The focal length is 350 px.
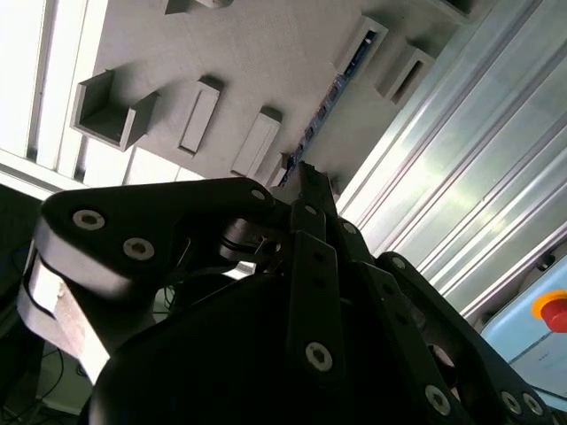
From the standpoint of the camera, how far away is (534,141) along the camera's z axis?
0.875ft

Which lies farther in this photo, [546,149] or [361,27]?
[546,149]

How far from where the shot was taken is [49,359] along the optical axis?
168.5 centimetres

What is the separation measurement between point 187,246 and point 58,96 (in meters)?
0.241

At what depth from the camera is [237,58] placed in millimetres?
239

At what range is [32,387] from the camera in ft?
5.929

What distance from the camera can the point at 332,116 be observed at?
0.258 meters

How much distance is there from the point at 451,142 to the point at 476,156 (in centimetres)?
2.5

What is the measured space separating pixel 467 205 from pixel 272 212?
0.245 metres

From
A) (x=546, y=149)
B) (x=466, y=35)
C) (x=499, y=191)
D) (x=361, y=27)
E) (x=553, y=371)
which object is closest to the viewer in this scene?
(x=361, y=27)

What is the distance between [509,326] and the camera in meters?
0.326

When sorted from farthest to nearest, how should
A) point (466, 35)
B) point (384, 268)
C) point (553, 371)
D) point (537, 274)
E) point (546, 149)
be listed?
point (553, 371)
point (537, 274)
point (546, 149)
point (466, 35)
point (384, 268)

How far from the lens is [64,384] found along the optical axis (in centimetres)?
177.7

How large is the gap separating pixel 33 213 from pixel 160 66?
136.3 cm

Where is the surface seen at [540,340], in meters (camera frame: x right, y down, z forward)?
(0.249, 0.125, 0.334)

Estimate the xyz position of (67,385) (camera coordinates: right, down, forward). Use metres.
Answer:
(-1.102, 0.901, 1.780)

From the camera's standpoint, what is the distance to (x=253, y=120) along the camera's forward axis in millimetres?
261

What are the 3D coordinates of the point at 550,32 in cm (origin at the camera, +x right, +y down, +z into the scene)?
(17.6, -11.7, 22.8)

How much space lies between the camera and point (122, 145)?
23.4 cm

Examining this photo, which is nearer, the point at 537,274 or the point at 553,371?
the point at 537,274

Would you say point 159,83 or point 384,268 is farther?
point 159,83

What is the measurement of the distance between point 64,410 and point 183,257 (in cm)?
241.6

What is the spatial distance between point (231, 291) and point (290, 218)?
0.041 m
